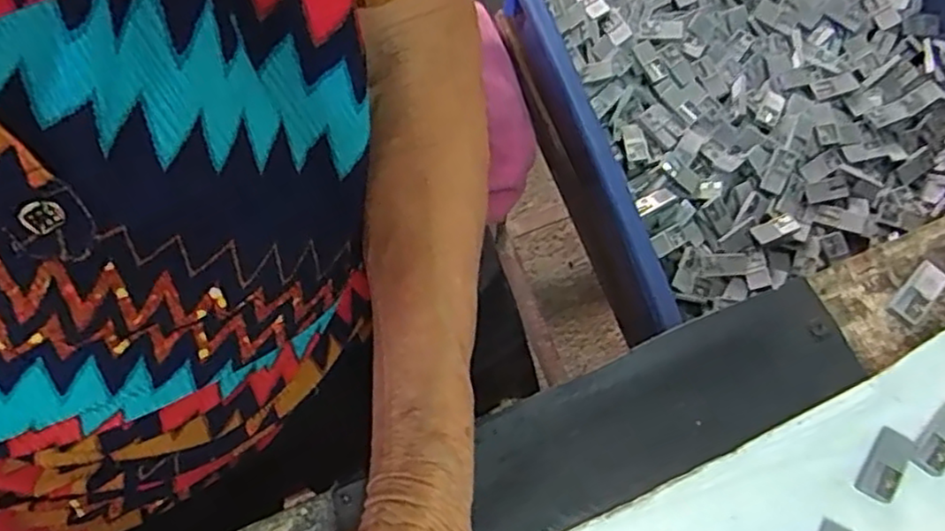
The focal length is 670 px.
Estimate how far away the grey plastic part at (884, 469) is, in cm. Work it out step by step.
Endpoints: (902, 433), (870, 497)
True size ≈ 2.8 cm
Size in the image = √((902 - 870)² + (497 - 433)²) = 72 px
Distance from the camera = focal length × true size / size in the image = 670 × 2.8 / 72 = 26.1 cm
